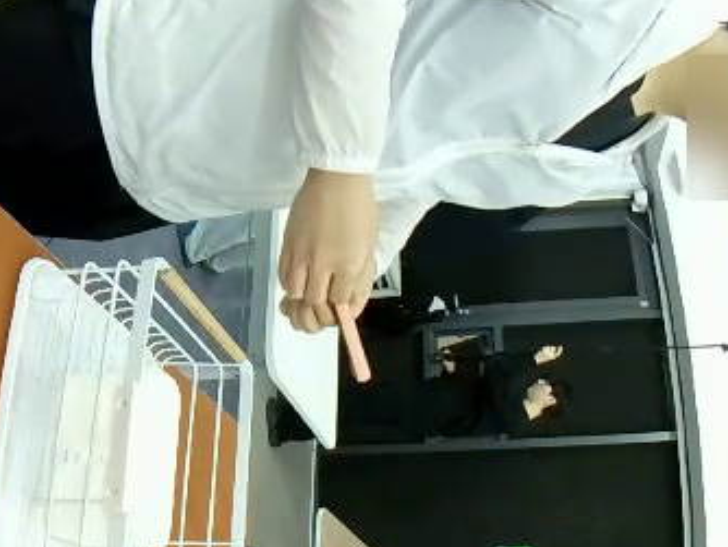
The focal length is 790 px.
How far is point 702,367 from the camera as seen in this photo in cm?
393.4

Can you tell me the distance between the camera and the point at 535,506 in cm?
395.1

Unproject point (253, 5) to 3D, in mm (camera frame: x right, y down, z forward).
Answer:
(-102, -264, 741)

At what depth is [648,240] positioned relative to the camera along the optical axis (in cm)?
440.9

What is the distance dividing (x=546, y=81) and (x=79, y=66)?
18.82 inches

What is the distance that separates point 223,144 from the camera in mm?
800

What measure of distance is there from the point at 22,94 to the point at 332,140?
34.2cm

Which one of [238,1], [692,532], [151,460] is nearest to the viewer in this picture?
[151,460]

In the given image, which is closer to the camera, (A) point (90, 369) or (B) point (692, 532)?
(A) point (90, 369)

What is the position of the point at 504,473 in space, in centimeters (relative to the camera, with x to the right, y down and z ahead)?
(75.8, 104.0, 404.3)

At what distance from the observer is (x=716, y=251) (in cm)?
417.9

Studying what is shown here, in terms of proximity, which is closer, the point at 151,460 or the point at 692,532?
the point at 151,460

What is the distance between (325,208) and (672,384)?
3799mm

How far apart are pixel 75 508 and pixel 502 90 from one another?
2.002ft

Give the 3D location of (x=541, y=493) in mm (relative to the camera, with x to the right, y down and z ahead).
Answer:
(952, 1129, 3972)

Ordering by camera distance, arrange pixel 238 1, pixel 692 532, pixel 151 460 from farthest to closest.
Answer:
pixel 692 532 → pixel 238 1 → pixel 151 460

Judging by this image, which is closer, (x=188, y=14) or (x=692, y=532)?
(x=188, y=14)

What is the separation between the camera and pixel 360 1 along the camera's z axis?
2.242 ft

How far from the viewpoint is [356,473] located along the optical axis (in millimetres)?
4186

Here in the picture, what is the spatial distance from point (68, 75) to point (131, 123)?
85mm

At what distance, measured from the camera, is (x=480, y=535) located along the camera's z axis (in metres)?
3.940

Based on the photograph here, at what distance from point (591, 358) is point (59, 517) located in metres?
3.846

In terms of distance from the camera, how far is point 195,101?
77.5cm
